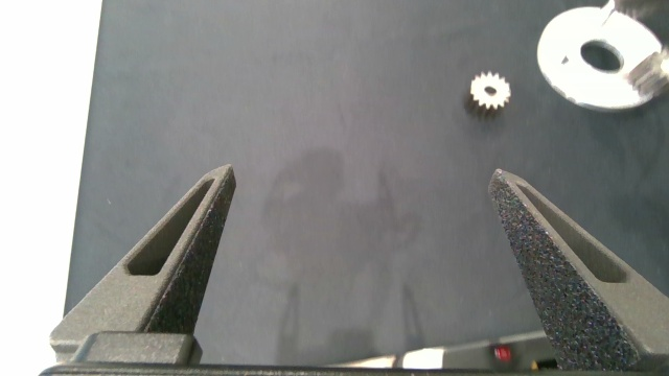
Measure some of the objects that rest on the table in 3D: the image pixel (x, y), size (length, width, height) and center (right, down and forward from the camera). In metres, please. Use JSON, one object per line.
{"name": "small metal gear", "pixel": [489, 93], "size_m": [0.058, 0.042, 0.026], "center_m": [0.175, -0.107, 0.376]}

